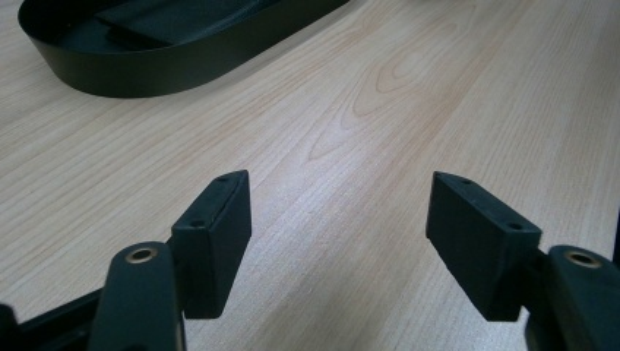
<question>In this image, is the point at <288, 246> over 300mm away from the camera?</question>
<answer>No</answer>
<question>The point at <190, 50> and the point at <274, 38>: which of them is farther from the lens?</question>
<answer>The point at <274, 38></answer>
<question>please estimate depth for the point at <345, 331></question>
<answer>118mm</answer>
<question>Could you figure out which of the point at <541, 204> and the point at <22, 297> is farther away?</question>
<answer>The point at <541, 204></answer>
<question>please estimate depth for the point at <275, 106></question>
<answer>199mm</answer>
